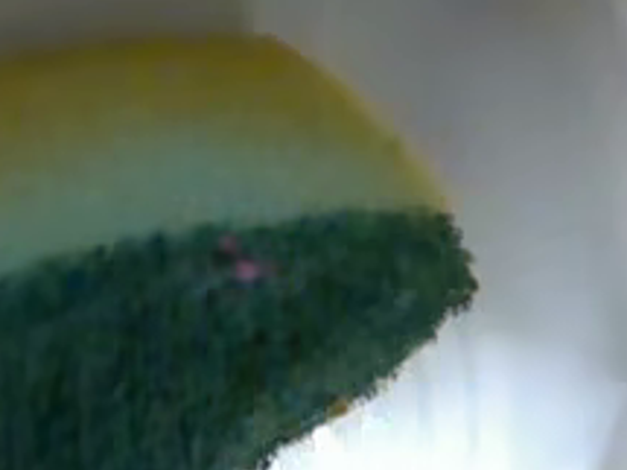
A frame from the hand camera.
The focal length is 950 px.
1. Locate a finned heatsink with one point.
This photo doesn't show any finned heatsink.
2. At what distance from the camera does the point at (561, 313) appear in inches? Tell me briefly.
Roughly 4.9 inches from the viewpoint.
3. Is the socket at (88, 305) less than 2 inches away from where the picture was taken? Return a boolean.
I can't answer that: there isn't a socket in the photo.
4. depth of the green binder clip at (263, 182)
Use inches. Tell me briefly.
The camera can't see the green binder clip from here.
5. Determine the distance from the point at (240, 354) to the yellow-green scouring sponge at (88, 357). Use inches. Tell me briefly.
My estimate is 0.5 inches.
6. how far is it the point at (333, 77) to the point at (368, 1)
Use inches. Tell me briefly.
Straight line: 0.3 inches.
